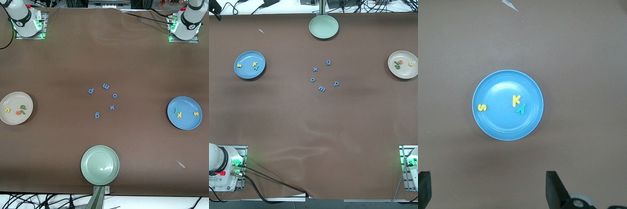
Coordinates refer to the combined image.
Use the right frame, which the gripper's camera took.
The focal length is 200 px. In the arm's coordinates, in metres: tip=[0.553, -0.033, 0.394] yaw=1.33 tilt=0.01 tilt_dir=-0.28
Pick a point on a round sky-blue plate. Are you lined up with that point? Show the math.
Round sky-blue plate: at (500, 87)
Where the gripper would land: (498, 109)
Gap right in the image ~ 0.007 m
Gap up in the image ~ 0.064 m
Image right, in the arm's axes = (cos(yaw), sin(yaw)) = (cos(1.33), sin(1.33)) = (0.238, 0.971)
Image up, in the arm's axes = (-sin(yaw), cos(yaw)) = (-0.971, 0.238)
Move = gap right * image right + gap up * image up = 0.007 * (0.238, 0.971) + 0.064 * (-0.971, 0.238) = (-0.060, 0.022) m
New position = tip + move = (0.553, -0.033) + (-0.060, 0.022) = (0.493, -0.011) m
Length of the move = sqrt((-0.060)**2 + 0.022**2) = 0.064 m
Lined up (within 0.02 m)? 0.064 >= 0.02, so no
